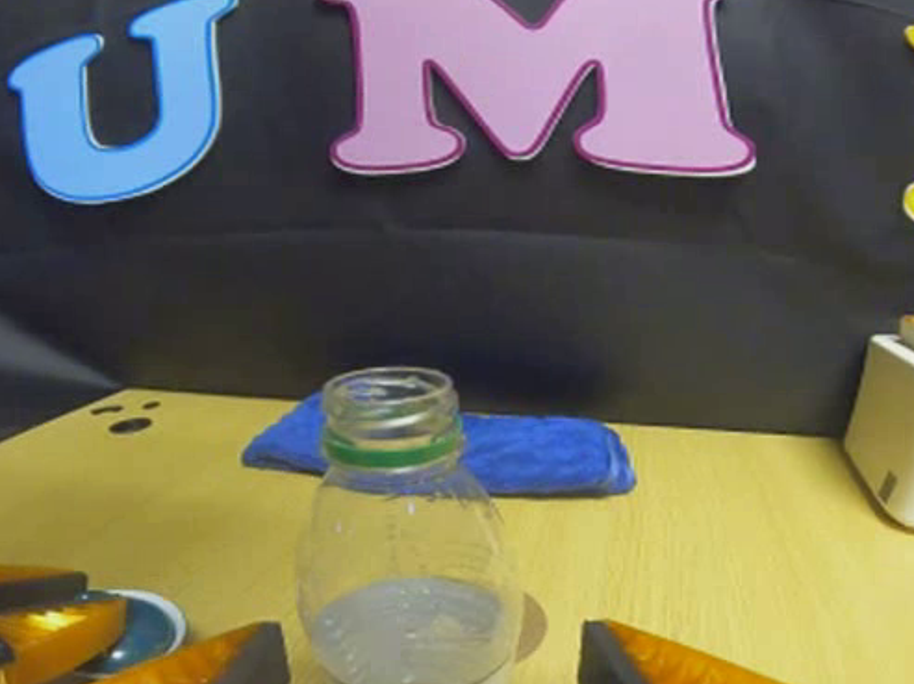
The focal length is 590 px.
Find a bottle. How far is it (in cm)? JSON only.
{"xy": [408, 595], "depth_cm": 14.3}
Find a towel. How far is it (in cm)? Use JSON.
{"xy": [533, 456], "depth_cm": 47.5}
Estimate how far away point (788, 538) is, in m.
0.384
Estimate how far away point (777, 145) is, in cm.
38.3
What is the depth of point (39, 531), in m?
0.383
